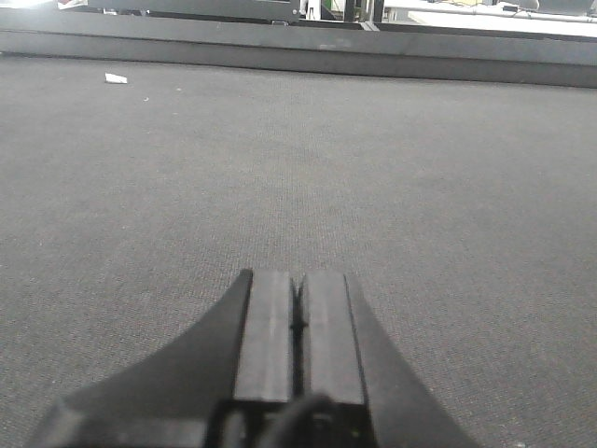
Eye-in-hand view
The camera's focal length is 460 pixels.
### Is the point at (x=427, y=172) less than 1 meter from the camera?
yes

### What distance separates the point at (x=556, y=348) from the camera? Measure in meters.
about 0.276 meters

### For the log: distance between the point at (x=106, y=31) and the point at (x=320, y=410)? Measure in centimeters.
about 94.4 centimeters

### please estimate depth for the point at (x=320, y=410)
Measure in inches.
about 2.8 inches

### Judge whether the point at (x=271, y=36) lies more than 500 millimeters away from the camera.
yes

